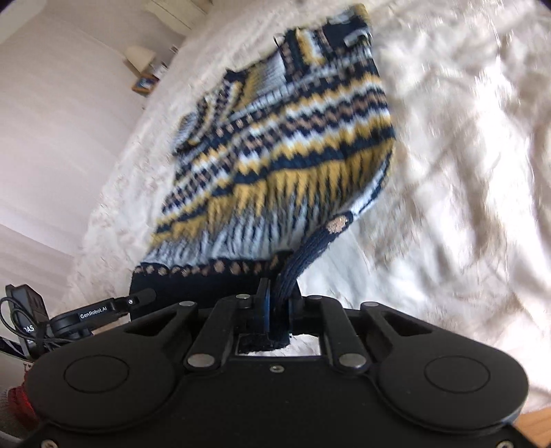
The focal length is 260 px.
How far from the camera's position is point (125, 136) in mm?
1554

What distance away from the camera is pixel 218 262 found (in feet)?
0.869

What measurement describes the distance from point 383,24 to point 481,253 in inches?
13.04

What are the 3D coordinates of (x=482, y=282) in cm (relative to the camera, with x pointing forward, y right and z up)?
(13.2, 14.0, -3.9)

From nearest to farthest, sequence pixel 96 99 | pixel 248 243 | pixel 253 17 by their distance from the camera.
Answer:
pixel 248 243
pixel 253 17
pixel 96 99

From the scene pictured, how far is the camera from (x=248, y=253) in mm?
250

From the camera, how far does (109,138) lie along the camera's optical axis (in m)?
1.443

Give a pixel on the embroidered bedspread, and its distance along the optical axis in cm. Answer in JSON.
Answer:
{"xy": [465, 172], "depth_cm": 15.2}

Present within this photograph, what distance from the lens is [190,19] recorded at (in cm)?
132.0

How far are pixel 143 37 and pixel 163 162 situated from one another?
1805mm

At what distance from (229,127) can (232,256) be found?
0.727 feet

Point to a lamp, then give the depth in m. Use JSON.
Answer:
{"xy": [139, 57], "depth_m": 1.470}

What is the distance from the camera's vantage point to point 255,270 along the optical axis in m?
0.238

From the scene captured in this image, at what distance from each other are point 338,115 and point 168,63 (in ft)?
6.856

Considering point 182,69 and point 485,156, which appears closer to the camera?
point 485,156

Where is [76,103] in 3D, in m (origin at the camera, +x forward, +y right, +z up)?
(1.198, -1.389, 0.842)

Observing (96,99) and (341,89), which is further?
(96,99)

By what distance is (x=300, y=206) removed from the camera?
9.12 inches

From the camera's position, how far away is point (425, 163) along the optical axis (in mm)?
175
